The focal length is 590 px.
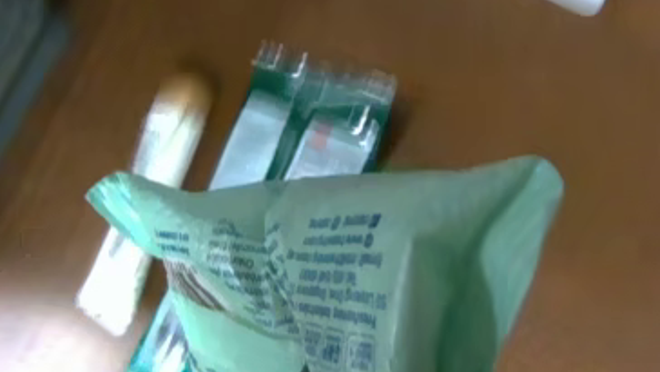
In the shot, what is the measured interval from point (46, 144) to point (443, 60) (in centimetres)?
41.5

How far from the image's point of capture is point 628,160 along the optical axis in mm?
415

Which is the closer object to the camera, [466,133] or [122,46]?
[466,133]

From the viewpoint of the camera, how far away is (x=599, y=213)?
1.362 ft

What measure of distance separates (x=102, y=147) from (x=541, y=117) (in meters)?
0.42

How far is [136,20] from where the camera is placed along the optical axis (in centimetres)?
62.5

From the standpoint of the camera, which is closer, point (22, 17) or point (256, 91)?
point (256, 91)

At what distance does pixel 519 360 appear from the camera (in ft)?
1.36

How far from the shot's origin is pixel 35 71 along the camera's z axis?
645 millimetres

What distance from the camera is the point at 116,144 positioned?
0.60 metres

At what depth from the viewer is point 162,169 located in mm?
529

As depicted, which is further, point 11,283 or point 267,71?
point 11,283

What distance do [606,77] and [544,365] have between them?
8.74 inches

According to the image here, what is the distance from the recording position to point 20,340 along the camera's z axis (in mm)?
582

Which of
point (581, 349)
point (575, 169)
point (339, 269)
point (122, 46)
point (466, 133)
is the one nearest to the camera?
point (339, 269)

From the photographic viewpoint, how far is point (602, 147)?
0.42 meters

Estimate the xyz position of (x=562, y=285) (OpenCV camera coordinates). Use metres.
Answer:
(0.169, 0.072, 0.414)

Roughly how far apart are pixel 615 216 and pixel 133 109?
17.83 inches

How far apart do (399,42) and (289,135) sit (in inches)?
4.94

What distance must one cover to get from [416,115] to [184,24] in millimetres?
267

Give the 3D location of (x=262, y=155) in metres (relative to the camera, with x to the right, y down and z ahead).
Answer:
(-0.057, -0.027, 0.516)

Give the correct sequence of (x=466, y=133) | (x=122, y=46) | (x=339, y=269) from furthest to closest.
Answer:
(x=122, y=46) → (x=466, y=133) → (x=339, y=269)

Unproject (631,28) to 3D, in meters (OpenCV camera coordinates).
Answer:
(0.237, -0.124, 0.436)
